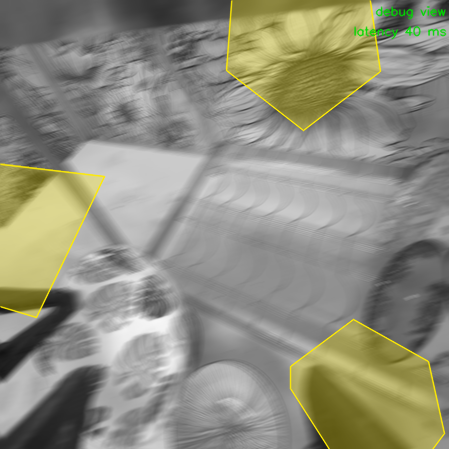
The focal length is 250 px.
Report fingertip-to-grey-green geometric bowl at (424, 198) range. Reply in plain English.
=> Straight-line range from the fingertips to the grey-green geometric bowl at (424, 198): 38.3 cm.
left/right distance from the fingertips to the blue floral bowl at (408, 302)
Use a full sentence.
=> Measured sideways from the fingers, the position of the blue floral bowl at (408, 302) is 23.7 cm right.
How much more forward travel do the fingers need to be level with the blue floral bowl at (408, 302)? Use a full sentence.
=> The forward distance from the fingertips along the gripper's axis to the blue floral bowl at (408, 302) is 15.5 cm.
